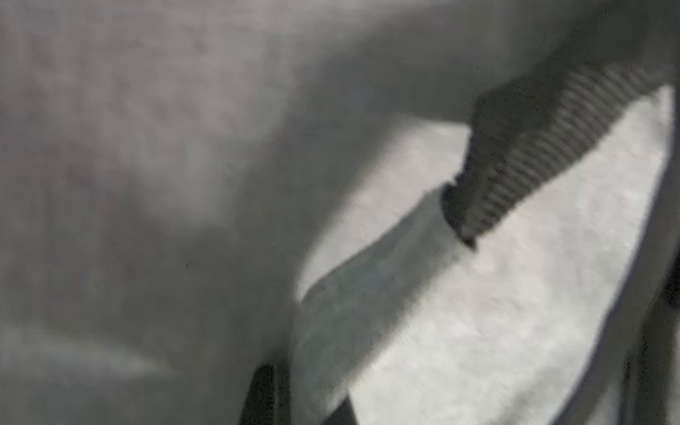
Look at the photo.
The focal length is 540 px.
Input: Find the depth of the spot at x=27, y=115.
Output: 74 millimetres
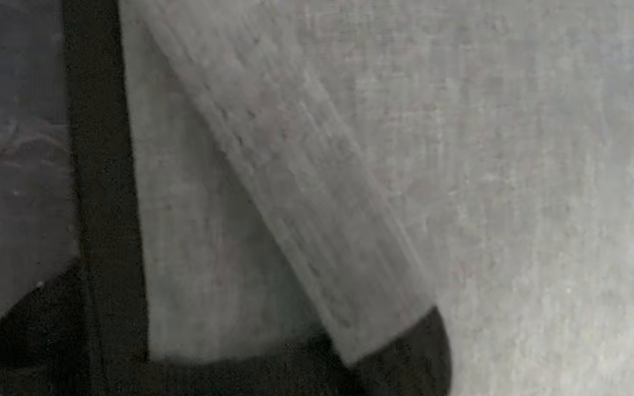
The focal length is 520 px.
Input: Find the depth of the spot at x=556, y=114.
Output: 135 millimetres
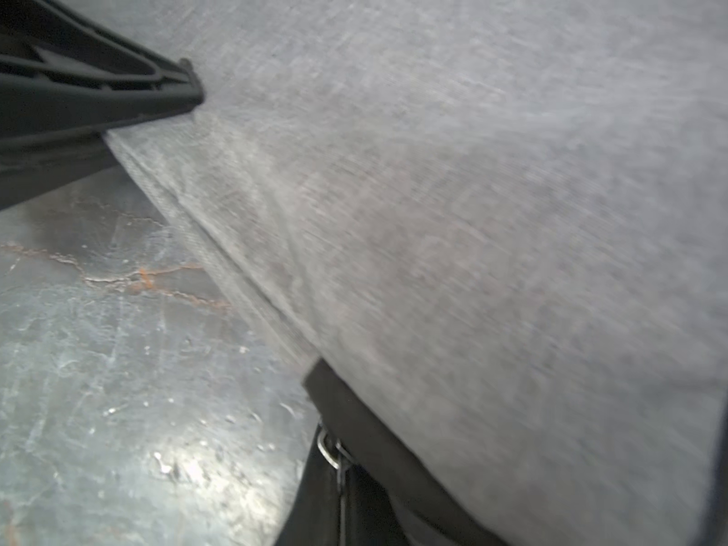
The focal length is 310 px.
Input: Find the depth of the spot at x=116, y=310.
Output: 121 millimetres
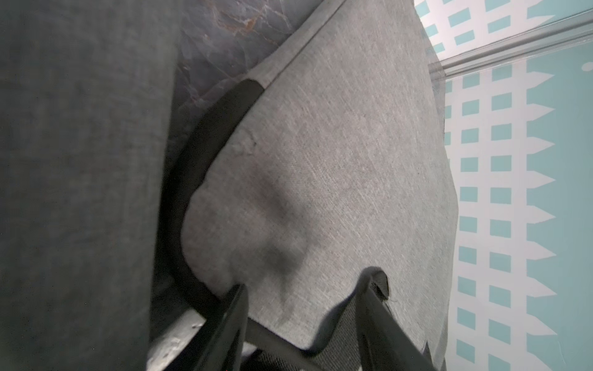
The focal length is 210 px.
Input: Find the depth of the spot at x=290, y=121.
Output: 114 millimetres
